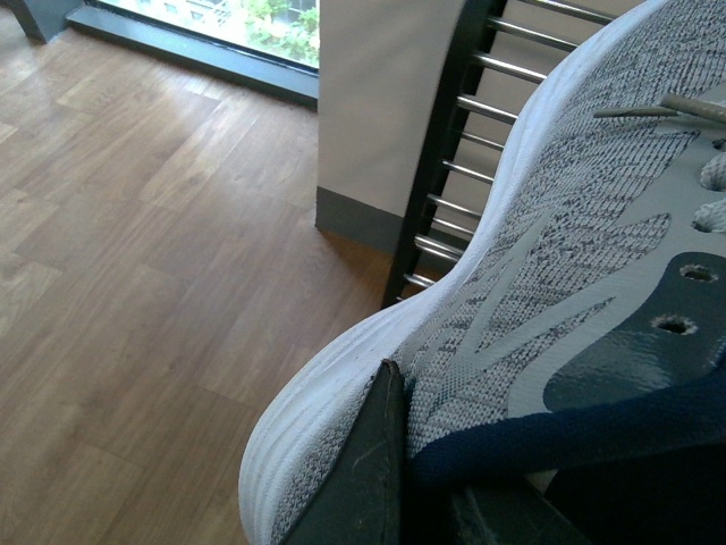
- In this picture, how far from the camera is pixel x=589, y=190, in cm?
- ~9.8 centimeters
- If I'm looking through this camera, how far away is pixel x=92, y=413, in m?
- ~0.650 meters
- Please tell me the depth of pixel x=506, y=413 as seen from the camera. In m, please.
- ~0.065 meters
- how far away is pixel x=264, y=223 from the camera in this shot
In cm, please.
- ~87.1 centimeters
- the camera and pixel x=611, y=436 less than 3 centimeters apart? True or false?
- false
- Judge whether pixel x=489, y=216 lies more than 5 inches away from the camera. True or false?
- true
